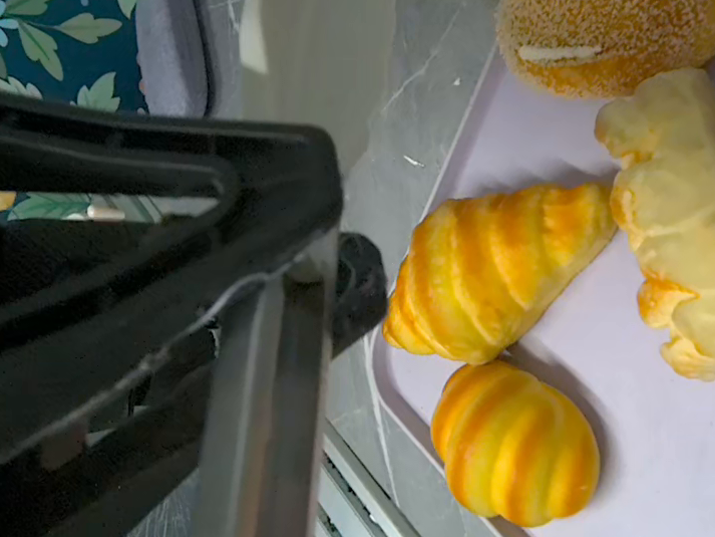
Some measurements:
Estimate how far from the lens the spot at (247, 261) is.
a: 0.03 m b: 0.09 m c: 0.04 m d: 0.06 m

b: 0.09 m

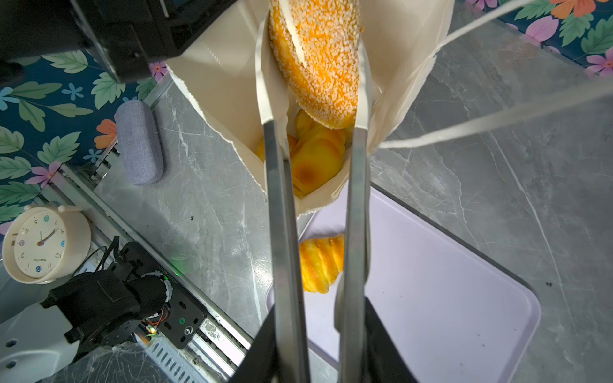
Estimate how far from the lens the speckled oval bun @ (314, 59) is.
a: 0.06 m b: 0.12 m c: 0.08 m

b: 0.12 m

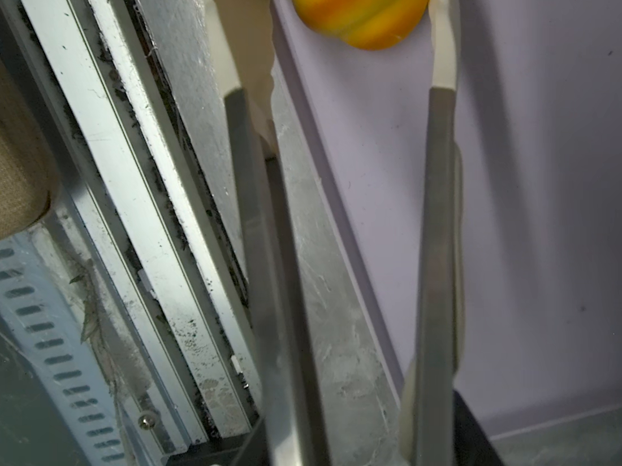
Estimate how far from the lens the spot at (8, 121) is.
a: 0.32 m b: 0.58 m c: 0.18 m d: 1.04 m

c: 0.18 m

